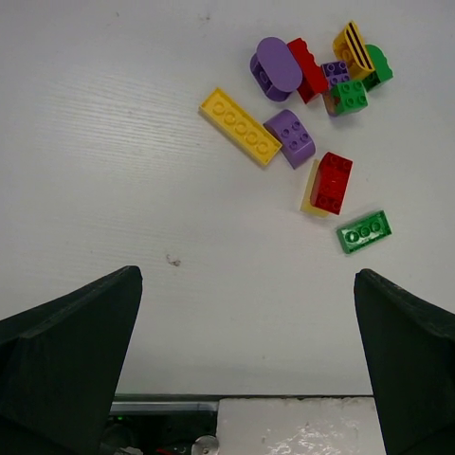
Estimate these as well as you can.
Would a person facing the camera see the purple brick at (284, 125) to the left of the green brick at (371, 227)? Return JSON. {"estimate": "no"}
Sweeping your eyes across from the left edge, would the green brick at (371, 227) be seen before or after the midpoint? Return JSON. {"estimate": "after"}
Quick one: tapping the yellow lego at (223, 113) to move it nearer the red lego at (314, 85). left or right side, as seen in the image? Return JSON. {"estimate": "left"}
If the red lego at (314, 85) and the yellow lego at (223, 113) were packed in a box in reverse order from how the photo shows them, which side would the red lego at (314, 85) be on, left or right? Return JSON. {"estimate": "left"}
